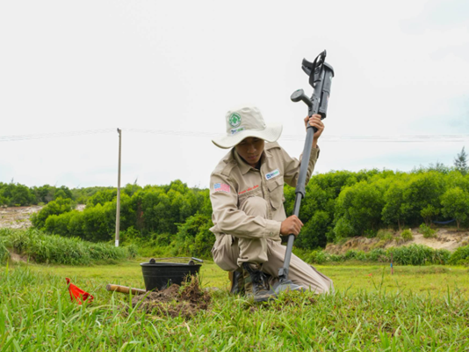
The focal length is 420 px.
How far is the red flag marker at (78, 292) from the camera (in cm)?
268.4
